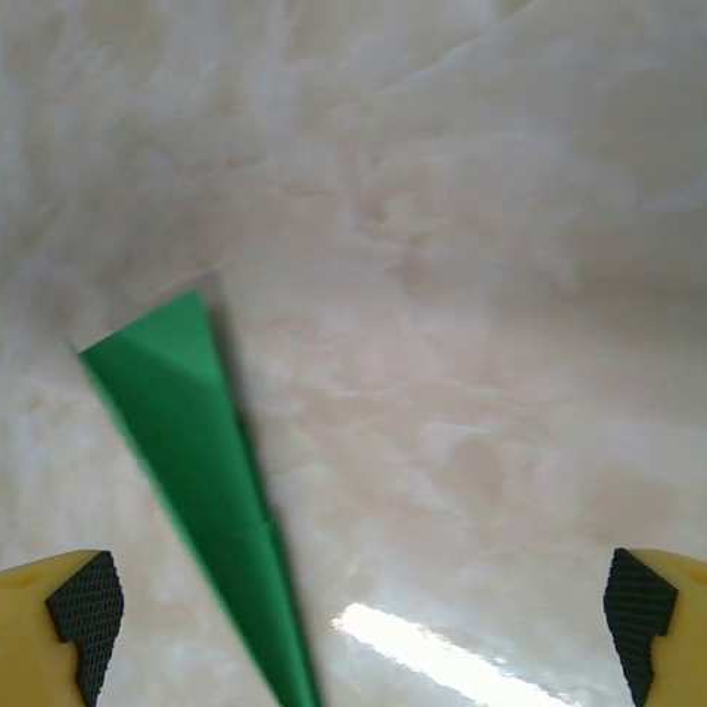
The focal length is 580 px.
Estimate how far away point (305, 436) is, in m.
0.22
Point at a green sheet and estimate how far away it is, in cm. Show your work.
Pixel: (156, 371)
Endpoints: (136, 321), (313, 675)
Apparent size = sqrt((313 - 136)**2 + (675 - 321)**2) = 396 px
Physical size ~ 16.4 cm
Distance from the camera = focal length * physical size / apparent size = 580 * 16.4 / 396 = 24.0 cm
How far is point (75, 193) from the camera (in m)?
0.31
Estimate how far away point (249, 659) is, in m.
0.23
